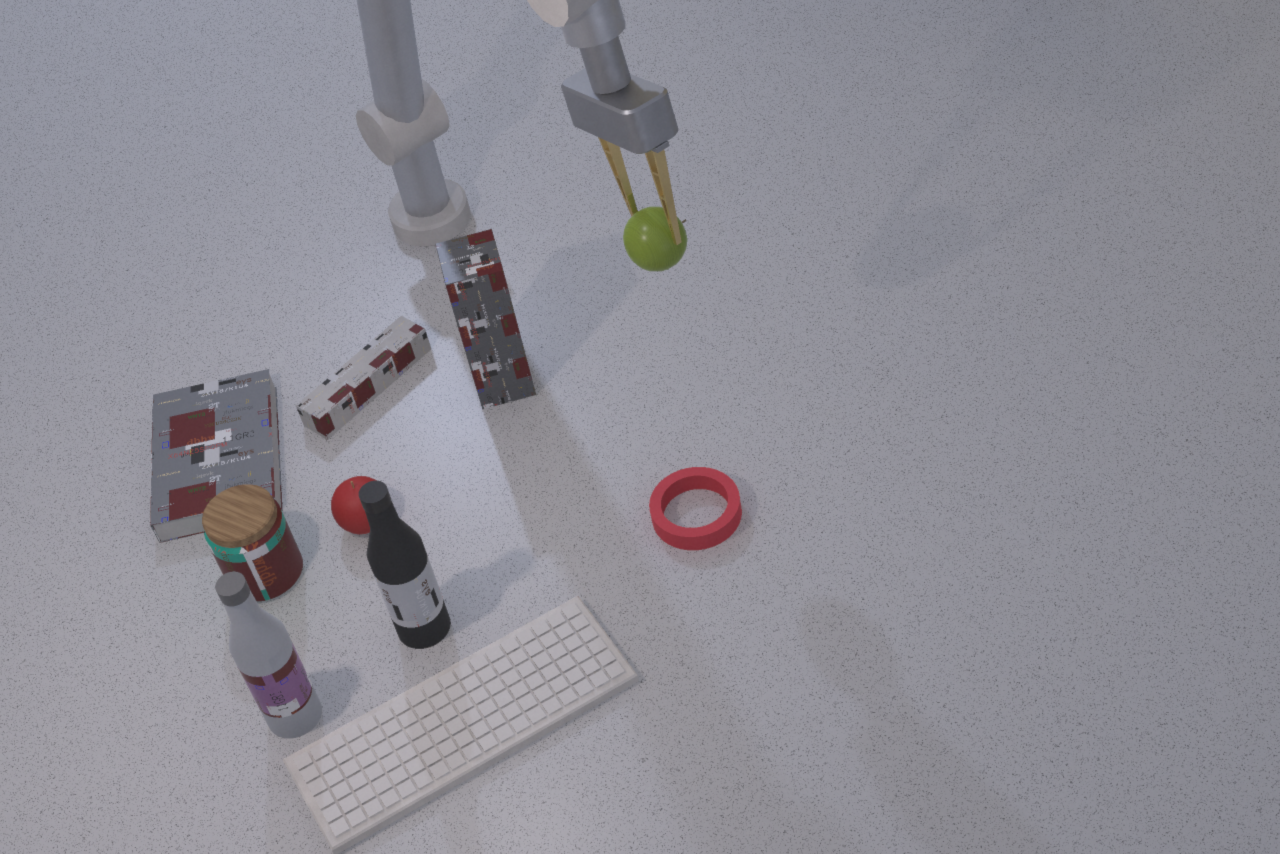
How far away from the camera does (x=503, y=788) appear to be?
189.1cm

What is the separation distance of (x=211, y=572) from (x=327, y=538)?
0.138 meters

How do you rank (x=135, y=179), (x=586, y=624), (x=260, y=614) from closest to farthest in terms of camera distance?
(x=260, y=614)
(x=586, y=624)
(x=135, y=179)

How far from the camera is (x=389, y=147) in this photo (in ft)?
7.699

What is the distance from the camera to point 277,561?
206.5cm

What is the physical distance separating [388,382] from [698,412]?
0.395m

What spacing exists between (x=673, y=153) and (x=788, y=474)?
608mm

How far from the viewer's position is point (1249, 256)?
2.250 m

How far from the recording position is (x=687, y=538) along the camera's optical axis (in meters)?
2.050

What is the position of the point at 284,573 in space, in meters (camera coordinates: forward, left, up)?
(2.083, 0.399, -0.164)

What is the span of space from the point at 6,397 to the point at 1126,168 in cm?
147.0

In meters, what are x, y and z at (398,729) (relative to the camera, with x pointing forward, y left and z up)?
(1.938, 0.252, -0.315)

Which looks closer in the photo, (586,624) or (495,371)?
(586,624)

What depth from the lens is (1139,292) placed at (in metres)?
2.235

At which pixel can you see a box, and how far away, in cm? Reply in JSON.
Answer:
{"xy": [363, 377], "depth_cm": 226.9}

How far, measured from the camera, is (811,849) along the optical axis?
179.6cm

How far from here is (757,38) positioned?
2.683m

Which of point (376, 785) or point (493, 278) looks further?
point (493, 278)

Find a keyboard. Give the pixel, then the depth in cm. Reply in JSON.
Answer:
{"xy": [457, 723], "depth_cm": 193.2}
